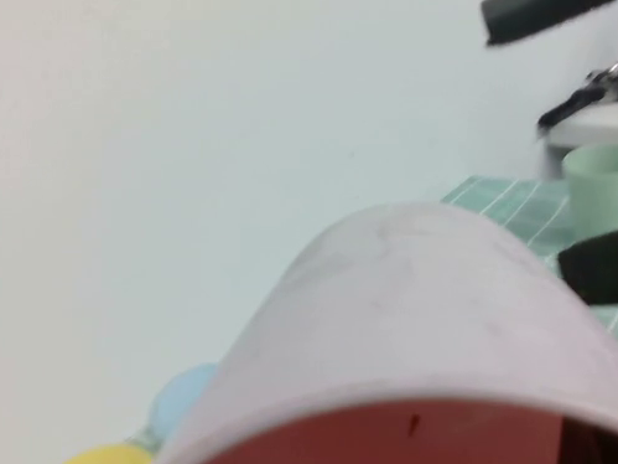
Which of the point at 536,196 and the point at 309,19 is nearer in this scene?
the point at 309,19

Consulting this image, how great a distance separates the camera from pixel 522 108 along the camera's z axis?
83.4cm

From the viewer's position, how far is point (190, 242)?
528 mm

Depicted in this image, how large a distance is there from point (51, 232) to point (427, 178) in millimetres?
388

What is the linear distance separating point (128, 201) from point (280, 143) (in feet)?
0.430

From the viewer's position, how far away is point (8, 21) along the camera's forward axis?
404mm

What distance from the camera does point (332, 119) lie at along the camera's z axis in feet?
1.964

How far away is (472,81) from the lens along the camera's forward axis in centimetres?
73.6

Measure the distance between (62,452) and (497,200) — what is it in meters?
0.473

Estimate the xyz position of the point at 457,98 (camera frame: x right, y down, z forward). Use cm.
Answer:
(14.3, -12.8, 72.4)

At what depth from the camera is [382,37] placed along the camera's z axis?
61.5 cm

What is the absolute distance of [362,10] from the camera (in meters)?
0.588

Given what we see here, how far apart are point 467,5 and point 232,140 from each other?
0.294 meters

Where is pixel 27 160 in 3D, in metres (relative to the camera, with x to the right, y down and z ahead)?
(-0.156, -0.039, 0.431)

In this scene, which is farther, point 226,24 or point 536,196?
point 536,196

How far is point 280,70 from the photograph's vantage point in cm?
54.3

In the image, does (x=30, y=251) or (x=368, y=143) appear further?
(x=368, y=143)

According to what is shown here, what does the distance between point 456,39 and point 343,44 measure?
0.158 metres

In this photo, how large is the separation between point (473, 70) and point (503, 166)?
0.150 meters

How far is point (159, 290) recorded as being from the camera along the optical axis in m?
0.522

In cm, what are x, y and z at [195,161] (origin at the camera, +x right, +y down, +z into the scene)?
(-7.6, -4.7, 51.2)
